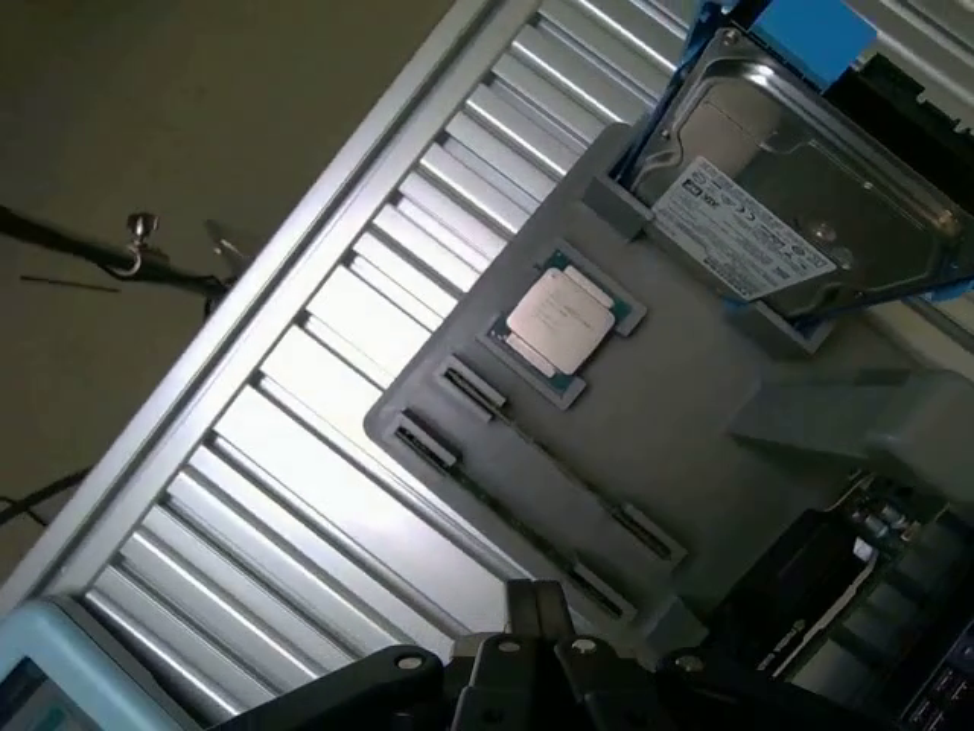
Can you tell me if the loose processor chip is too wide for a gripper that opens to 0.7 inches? Yes.
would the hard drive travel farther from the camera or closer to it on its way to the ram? farther
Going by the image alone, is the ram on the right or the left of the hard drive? left
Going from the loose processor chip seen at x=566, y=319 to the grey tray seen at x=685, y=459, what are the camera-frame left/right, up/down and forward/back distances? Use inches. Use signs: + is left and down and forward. [-2.4, 2.7, 0.4]
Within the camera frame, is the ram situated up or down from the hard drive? down
